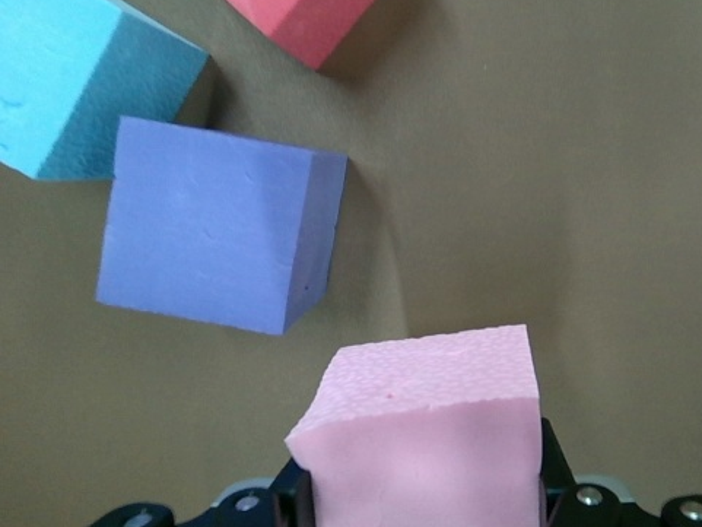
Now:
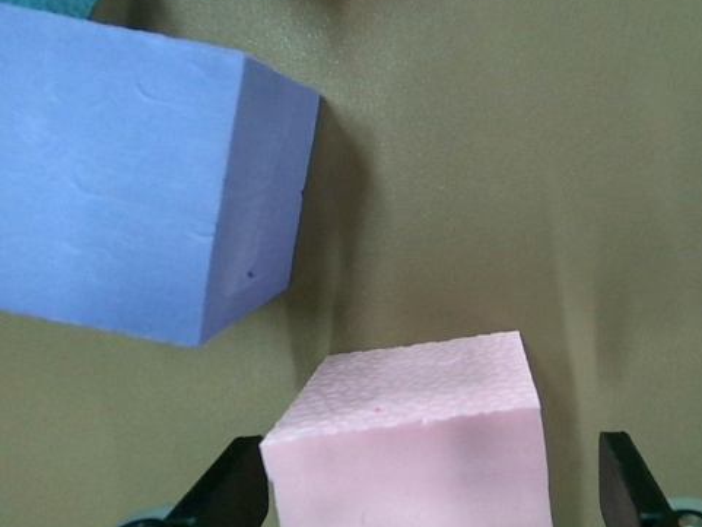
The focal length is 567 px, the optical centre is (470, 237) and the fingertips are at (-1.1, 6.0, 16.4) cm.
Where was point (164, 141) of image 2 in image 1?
[261, 207]
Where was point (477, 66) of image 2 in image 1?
[460, 136]
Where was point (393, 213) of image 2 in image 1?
[400, 240]
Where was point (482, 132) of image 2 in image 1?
[463, 182]
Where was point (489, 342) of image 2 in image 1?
[497, 334]
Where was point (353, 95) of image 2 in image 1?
[371, 157]
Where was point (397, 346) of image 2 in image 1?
[408, 338]
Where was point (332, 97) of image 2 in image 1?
[355, 158]
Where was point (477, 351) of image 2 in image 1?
[485, 342]
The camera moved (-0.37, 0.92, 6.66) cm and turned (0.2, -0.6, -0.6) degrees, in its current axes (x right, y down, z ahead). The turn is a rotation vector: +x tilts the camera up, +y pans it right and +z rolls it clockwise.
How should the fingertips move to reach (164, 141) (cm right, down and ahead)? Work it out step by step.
Match in image 1: (261, 207)
Lens distortion: small
Corrected for the turn = (261, 207) rotated by (-0.2, 0.6, 0.6) degrees = (268, 207)
Shift in x = 268 - 164 = 104 px
Pixels from centre = 268 - 470 = -202 px
Depth = (focal length * move right - pixels from centre * move ahead) / shift = (567 * (-0.37) - (-202) * 6.66) / 104 = (-209.79 - (-1345.32)) / 104 = 1135.53 / 104 = 10.9 cm
Right of the camera = (x - centre x) * depth / focal length = (164 - 470) * 10.9 / 567 = -5.9 cm
Down from the camera = (y - centre y) * depth / focal length = (141 - 237) * 10.9 / 567 = -1.8 cm
From the fingertips = (right, down, depth) - fingertips = (-5.9, -1.8, 10.9) - (-1.1, 6.0, 16.4) = (-4.8, -7.8, -5.5) cm
Would the fingertips close on that exact spot? no
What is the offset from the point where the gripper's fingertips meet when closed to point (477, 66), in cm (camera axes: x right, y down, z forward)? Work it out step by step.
Match in image 1: (460, 136)
Lens distortion: small
Corrected for the turn = (460, 136) rotated by (-0.2, 0.6, 0.6) degrees = (467, 138)
Shift in y = 138 - 66 = 72 px
Pixels from centre = 138 - 237 = -99 px
Depth = (focal length * move down - pixels from centre * move ahead) / shift = (567 * 0.92 - (-99) * 6.66) / 72 = (521.64 - (-659.34)) / 72 = 1180.98 / 72 = 16.4 cm
Right of the camera = (x - centre x) * depth / focal length = (477 - 470) * 16.4 / 567 = 0.2 cm
Down from the camera = (y - centre y) * depth / focal length = (66 - 237) * 16.4 / 567 = -4.9 cm
From the fingertips = (right, down, depth) - fingertips = (0.2, -4.9, 16.4) - (-1.1, 6.0, 16.4) = (1.3, -10.9, 0.0) cm
Would the fingertips close on that exact spot? no
